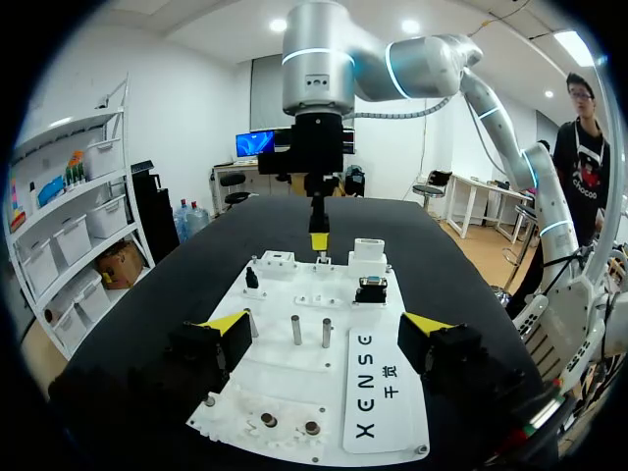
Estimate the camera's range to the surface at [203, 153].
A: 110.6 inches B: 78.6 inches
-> B
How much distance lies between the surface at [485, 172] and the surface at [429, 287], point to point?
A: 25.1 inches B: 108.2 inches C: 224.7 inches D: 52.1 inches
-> B
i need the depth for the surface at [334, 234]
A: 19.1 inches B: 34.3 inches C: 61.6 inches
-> A
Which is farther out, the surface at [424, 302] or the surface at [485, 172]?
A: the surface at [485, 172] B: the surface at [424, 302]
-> A
